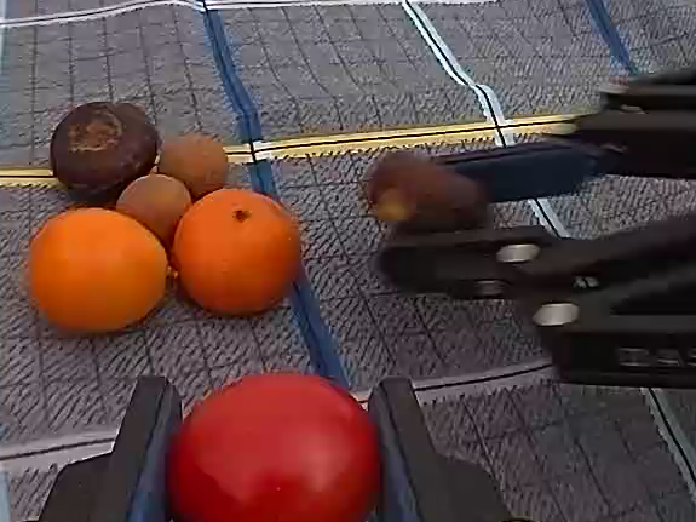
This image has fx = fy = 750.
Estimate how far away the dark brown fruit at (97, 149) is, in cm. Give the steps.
Physical size ≈ 3.7 cm
Edge pixels: (59, 180), (144, 113)
Size in pixels = √((144 − 59)² + (180 − 113)²) = 108 px
Distance from the camera = focal length × physical size ÷ size in pixels = 750 × 3.7 ÷ 108 = 25.7 cm
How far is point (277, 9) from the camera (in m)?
0.352
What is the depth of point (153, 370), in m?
0.211
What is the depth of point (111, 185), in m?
0.246
